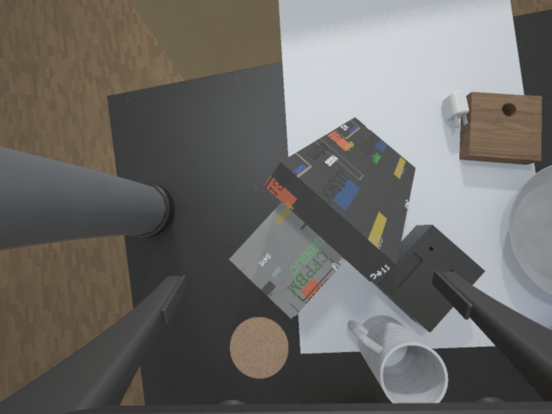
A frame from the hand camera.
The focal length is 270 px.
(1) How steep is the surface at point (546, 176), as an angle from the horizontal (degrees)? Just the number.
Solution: 45
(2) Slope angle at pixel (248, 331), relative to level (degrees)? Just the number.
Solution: 0
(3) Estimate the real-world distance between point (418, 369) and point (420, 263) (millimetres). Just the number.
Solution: 140
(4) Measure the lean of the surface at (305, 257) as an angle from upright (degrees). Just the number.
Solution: 90
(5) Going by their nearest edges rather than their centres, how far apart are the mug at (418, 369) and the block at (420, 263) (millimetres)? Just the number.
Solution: 16
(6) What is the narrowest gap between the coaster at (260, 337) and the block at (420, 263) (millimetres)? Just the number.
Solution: 153
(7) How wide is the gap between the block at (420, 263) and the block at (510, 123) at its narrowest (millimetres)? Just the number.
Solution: 125
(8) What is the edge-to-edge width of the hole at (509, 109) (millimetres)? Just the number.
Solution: 21
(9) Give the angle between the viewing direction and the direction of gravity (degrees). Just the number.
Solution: 6
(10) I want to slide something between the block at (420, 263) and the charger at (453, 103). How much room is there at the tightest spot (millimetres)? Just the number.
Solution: 161
